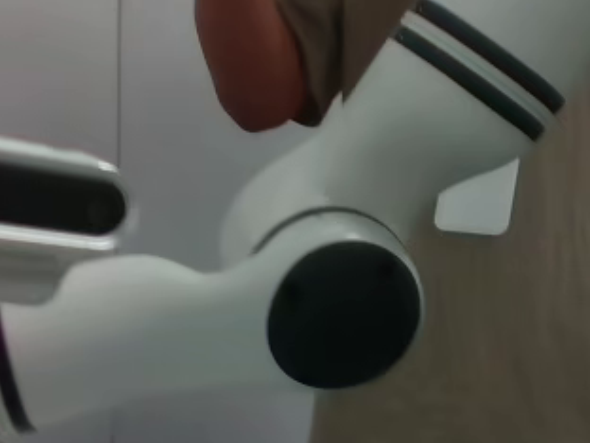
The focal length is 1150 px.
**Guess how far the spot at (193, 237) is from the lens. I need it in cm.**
About 138.4 cm.

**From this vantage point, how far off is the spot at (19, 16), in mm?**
It's 1285 mm away.

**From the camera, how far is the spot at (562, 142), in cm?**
I'd say 84.4 cm.

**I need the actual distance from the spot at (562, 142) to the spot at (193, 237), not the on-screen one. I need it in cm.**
63.1 cm

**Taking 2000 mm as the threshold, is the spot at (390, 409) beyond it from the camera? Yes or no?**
no

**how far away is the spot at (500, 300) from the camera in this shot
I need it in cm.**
Somewhere near 85.4 cm.

